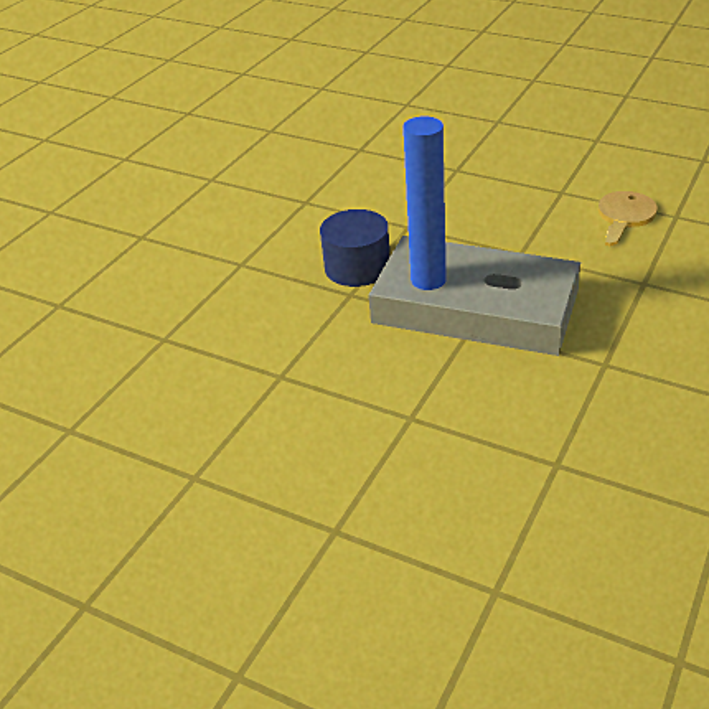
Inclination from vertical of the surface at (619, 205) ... 90 deg
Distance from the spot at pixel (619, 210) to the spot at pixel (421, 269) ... 12.1 cm
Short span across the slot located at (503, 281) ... 0.9 cm
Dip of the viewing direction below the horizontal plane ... 41 deg
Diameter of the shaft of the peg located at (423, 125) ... 1.5 cm
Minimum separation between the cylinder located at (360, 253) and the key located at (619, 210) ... 9.8 cm
